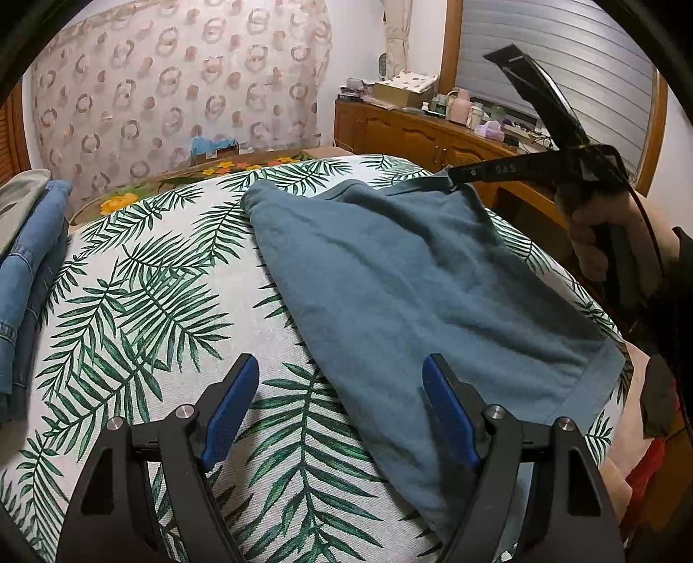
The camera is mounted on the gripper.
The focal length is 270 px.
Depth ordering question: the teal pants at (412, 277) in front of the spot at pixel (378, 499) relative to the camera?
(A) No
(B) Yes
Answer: (A)
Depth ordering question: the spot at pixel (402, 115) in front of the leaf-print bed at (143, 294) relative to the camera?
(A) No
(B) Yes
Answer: (A)
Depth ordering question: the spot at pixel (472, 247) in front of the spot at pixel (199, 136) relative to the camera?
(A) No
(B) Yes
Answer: (B)
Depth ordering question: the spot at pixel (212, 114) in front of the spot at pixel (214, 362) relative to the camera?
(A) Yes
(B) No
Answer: (B)
